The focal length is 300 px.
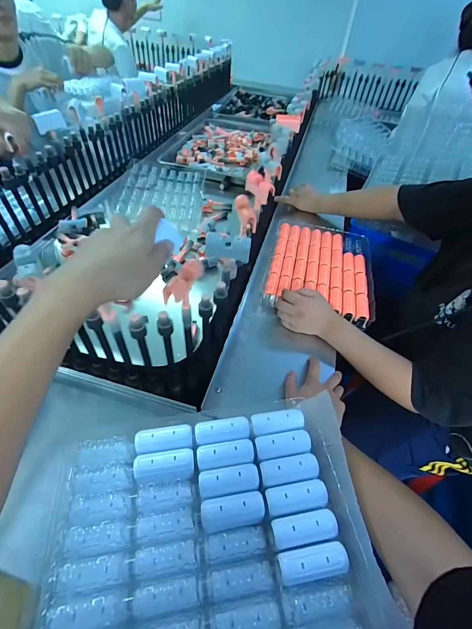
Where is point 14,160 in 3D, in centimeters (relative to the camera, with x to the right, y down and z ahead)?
(-55.7, -38.7, 75.0)

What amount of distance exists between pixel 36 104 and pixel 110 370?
3.749 ft

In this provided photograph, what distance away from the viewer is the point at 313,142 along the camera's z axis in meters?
1.937

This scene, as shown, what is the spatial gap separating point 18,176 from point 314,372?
0.874 meters

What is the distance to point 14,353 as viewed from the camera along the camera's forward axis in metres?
0.223

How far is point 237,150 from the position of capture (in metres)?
1.372

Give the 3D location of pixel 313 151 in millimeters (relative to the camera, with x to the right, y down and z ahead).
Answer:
(510, -1073, 1957)

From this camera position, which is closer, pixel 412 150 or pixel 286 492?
pixel 286 492

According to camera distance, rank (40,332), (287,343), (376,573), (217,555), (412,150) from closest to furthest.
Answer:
(40,332) < (376,573) < (217,555) < (287,343) < (412,150)

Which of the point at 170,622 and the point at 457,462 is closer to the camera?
the point at 170,622

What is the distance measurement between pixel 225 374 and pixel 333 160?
1.248 m

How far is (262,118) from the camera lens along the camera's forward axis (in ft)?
5.861

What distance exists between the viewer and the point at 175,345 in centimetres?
63.6

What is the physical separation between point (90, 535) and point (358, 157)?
156.9 centimetres

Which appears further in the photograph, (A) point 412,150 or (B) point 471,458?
(A) point 412,150

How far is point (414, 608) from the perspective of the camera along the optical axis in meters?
0.284

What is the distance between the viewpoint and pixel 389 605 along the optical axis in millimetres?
301

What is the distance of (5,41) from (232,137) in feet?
3.051

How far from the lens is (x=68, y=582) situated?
0.330 meters

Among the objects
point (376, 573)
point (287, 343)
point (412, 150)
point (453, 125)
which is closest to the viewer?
point (376, 573)

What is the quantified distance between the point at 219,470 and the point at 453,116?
4.237 ft

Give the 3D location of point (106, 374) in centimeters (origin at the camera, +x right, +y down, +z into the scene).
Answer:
(-26.1, 12.2, 60.2)

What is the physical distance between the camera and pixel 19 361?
22.7 centimetres
